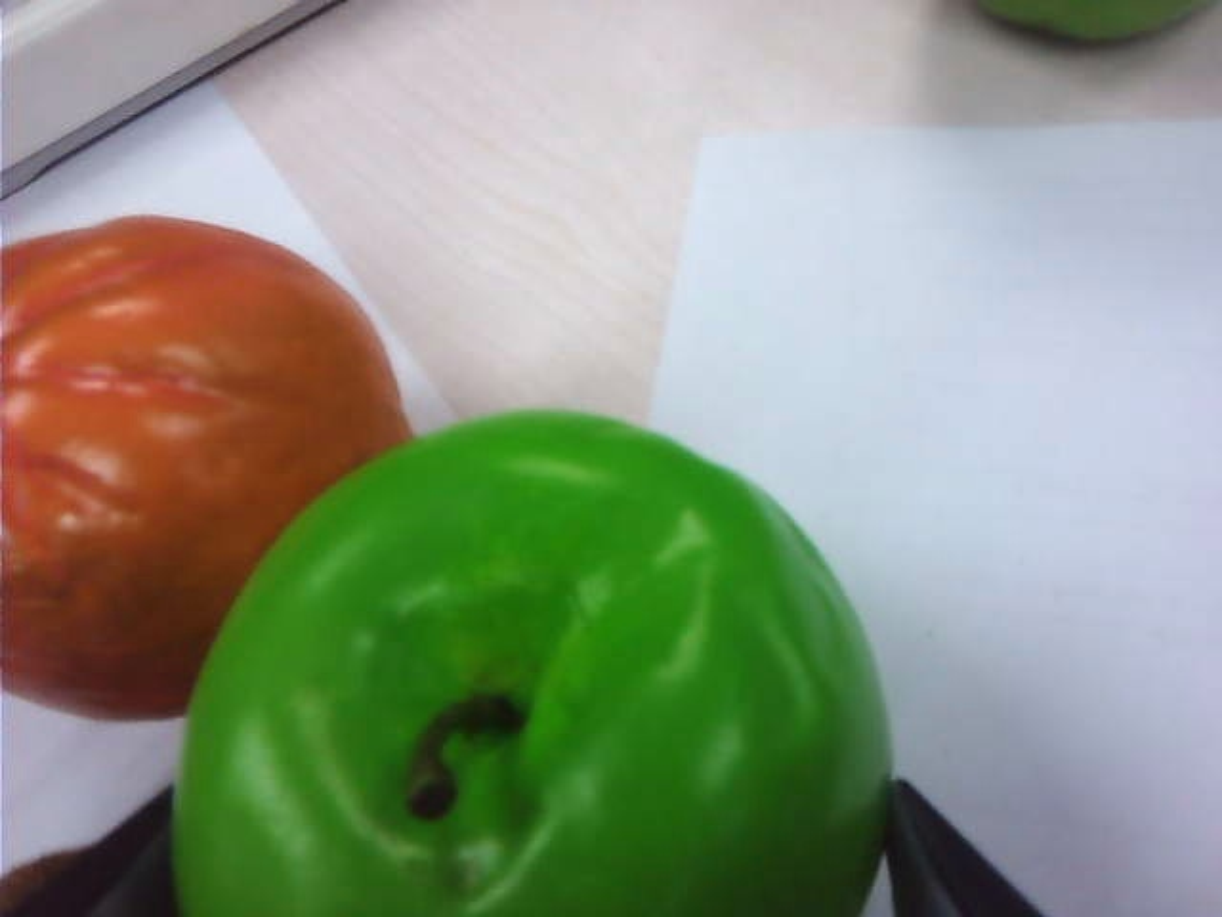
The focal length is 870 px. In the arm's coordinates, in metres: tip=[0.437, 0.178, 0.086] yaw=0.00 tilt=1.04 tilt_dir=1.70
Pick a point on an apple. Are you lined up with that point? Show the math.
Apple: pixel (535, 669)
Spot straight below the gripper: (541, 793)
Error right in the picture ≈ 0.005 m
Error up in the picture ≈ 0.009 m
Picture right, in the arm's axes = (cos(yaw), sin(yaw)) = (cos(0.00), sin(0.00)) = (1.000, 0.000)
Picture up, in the arm's axes = (-sin(yaw), cos(yaw)) = (0.000, 1.000)
Move = error right * picture right + error up * picture up = 0.005 * (1.000, 0.000) + 0.009 * (0.000, 1.000) = (0.005, 0.009) m
Goal = tip + move = (0.437, 0.178) + (0.005, 0.009) = (0.442, 0.187) m
Length of the move = sqrt(0.005^2 + 0.009^2) = 0.010 m
Lined up (within 0.02 m)? 0.010 < 0.02, so yes
